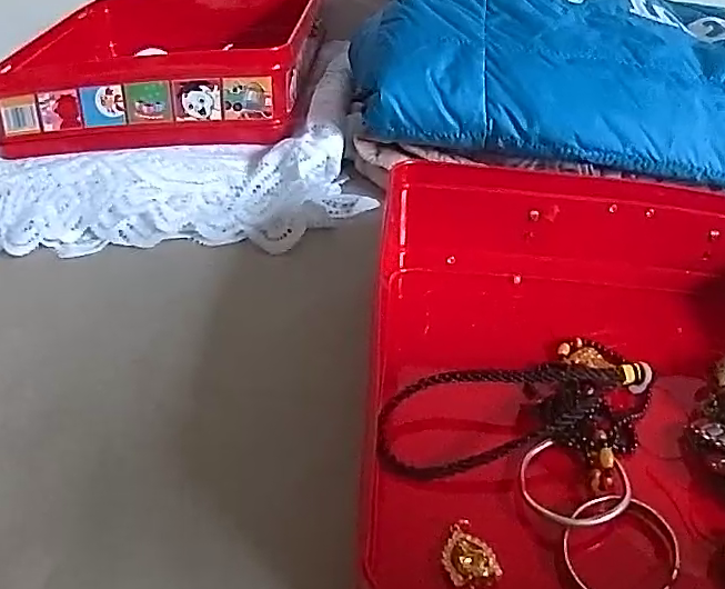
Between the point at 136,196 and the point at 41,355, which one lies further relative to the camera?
the point at 136,196

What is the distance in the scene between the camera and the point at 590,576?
225mm

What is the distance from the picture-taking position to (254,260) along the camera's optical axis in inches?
14.88

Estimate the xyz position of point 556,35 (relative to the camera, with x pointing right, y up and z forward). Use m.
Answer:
(0.116, 0.167, 0.394)

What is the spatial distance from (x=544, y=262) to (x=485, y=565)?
18.4 cm

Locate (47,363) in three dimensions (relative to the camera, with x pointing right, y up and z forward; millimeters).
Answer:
(-158, -28, 316)

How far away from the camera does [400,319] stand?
337mm

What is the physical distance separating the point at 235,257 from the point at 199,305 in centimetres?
4.3

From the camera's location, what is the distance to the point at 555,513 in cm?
23.7

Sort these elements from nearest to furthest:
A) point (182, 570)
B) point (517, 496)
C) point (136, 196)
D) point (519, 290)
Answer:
1. point (182, 570)
2. point (517, 496)
3. point (519, 290)
4. point (136, 196)

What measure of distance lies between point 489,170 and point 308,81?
0.25m

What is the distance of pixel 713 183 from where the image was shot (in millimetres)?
380

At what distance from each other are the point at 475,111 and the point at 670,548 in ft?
0.85

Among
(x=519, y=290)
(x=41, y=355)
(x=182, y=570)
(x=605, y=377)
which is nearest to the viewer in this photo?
(x=182, y=570)

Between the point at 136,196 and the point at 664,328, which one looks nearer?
the point at 664,328

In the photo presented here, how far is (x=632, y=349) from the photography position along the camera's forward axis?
1.064ft

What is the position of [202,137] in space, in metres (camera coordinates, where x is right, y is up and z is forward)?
(-0.109, 0.110, 0.453)

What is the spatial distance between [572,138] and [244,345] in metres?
0.22

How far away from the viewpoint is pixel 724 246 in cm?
34.0

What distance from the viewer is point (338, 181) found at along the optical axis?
0.42 meters

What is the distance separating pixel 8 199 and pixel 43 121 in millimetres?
76

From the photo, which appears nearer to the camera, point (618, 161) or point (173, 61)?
point (618, 161)

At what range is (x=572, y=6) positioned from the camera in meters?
0.42
